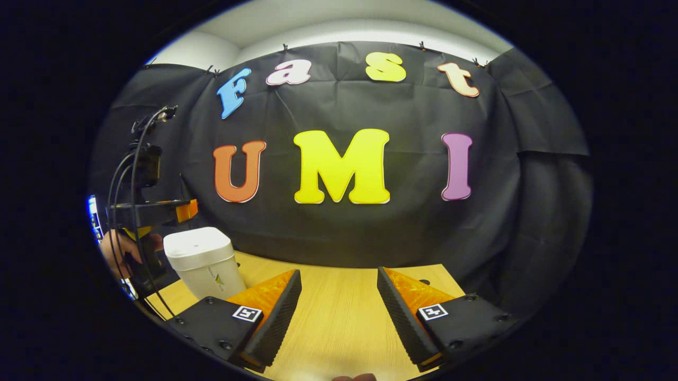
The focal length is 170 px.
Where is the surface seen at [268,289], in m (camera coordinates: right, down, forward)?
(-0.055, 0.081, 0.102)

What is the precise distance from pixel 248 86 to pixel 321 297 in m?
1.186

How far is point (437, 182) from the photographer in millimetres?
587

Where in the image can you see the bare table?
(339, 328)

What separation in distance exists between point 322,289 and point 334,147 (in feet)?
2.100

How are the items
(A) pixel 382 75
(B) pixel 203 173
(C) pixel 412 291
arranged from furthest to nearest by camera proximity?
(B) pixel 203 173 > (A) pixel 382 75 > (C) pixel 412 291

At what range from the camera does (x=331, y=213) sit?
2.190 ft

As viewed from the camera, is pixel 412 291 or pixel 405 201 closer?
pixel 412 291

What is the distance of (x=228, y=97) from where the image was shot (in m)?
0.633

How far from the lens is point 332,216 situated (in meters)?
0.668

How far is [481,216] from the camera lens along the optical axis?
22.75 inches

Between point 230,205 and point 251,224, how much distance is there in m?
0.165

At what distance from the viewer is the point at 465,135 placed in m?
0.535

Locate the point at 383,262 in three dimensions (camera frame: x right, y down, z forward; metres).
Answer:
(0.198, 0.351, 0.706)

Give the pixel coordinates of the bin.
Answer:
(201, 262)

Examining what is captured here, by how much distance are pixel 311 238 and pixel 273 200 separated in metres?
0.250

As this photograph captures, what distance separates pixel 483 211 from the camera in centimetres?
57.2

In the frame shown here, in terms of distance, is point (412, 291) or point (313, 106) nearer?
point (412, 291)

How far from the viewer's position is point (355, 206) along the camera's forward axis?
65.1 centimetres
